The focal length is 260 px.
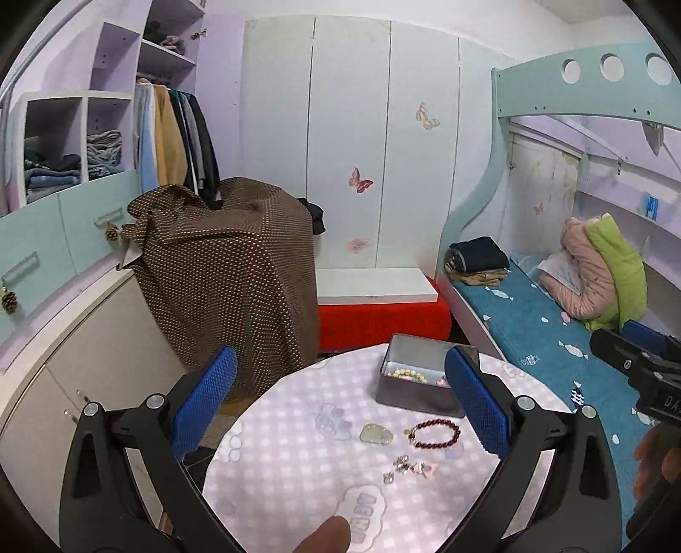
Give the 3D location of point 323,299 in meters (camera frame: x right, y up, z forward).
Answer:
(-0.083, -0.119, 1.219)

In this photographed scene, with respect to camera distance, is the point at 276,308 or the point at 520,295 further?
the point at 520,295

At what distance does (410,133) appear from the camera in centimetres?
117.3

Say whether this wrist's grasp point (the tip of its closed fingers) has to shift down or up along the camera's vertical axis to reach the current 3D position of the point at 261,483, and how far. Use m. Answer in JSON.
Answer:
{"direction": "down", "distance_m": 0.217}

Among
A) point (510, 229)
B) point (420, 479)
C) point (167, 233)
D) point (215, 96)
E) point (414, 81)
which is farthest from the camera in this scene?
point (510, 229)

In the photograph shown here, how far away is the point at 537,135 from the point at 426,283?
1.207 meters

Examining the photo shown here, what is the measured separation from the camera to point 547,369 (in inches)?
26.60

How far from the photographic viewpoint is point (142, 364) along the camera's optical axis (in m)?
0.615

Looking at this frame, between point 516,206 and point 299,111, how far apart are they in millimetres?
1378

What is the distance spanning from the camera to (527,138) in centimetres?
113.4

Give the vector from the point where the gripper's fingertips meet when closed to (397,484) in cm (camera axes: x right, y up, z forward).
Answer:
(6.8, -21.8, 10.1)

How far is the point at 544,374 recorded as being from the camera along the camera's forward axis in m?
0.661

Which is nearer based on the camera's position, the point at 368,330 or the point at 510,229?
the point at 368,330

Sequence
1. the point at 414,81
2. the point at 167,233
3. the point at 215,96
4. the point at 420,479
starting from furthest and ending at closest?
the point at 414,81 > the point at 215,96 > the point at 167,233 > the point at 420,479

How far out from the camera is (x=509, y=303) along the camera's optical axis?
1065 mm

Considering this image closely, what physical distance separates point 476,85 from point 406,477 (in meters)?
1.656

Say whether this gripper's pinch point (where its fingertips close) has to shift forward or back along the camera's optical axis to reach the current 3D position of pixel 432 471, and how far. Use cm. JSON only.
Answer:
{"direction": "forward", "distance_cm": 11.0}

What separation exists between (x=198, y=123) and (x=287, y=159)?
1.622 feet

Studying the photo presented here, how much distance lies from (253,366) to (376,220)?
38.62 inches

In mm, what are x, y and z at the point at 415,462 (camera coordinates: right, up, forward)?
(95, -240, 259)

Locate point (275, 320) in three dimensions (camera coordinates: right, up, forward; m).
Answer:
(-0.180, -0.127, 0.695)

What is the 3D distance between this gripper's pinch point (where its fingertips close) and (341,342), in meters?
1.188

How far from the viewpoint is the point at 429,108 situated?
1.108 m

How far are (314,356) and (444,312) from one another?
66.7 cm

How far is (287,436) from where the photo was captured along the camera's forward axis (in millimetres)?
298

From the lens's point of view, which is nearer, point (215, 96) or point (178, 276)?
point (178, 276)

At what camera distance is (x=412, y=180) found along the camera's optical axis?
4.223ft
